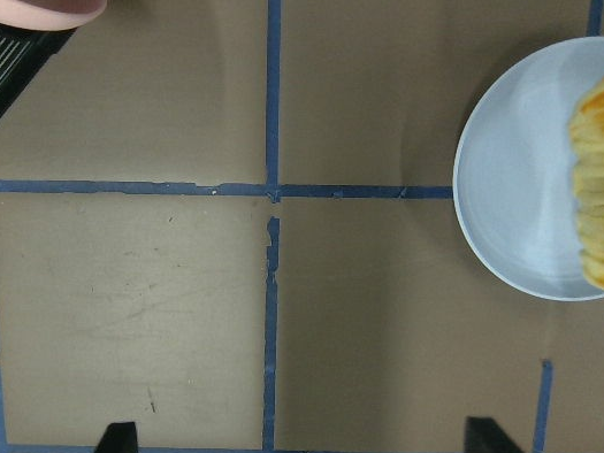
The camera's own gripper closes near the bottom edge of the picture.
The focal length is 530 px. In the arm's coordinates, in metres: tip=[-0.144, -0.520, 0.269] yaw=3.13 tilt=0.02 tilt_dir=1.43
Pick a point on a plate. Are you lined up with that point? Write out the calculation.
Plate: pixel (513, 196)
Going straight down, the gripper lands at: (273, 264)
Offset right in the picture: about 0.191 m
Offset up in the picture: about 0.052 m
Picture right, in the arm's axes = (cos(yaw), sin(yaw)) = (cos(3.13), sin(3.13)) = (-1.000, 0.012)
Picture up, in the arm's axes = (-sin(yaw), cos(yaw)) = (-0.012, -1.000)
Move = offset right * picture right + offset up * picture up = 0.191 * (-1.000, 0.012) + 0.052 * (-0.012, -1.000) = (-0.192, -0.050) m
New position = tip + move = (-0.144, -0.520) + (-0.192, -0.050) = (-0.336, -0.570) m
Length of the move = sqrt((-0.192)^2 + (-0.050)^2) = 0.198 m
Lined up (within 0.02 m)? 0.198 >= 0.02, so no
